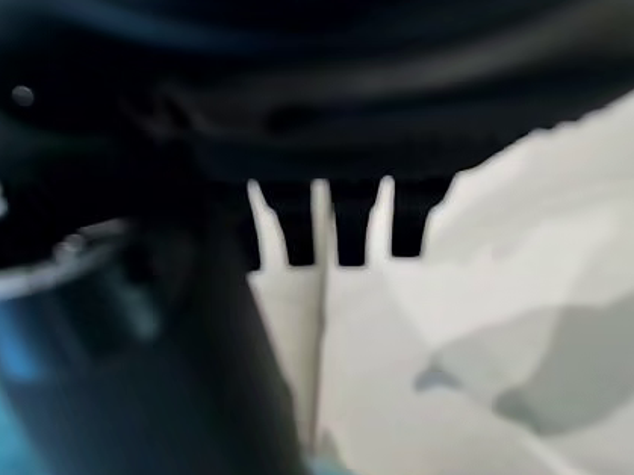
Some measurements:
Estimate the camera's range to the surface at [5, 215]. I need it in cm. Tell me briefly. The surface at [5, 215] sits 6.7 cm from the camera.
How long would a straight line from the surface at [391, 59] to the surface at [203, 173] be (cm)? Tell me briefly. The estimated distance from the surface at [203, 173] to the surface at [391, 59] is 3.2 cm.
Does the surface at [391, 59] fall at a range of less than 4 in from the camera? Yes.
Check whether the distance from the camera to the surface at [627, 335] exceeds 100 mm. Yes.
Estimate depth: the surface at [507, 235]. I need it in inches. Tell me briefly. The camera is separated from the surface at [507, 235] by 10.8 in.
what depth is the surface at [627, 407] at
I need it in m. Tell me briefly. The camera is separated from the surface at [627, 407] by 0.182 m.
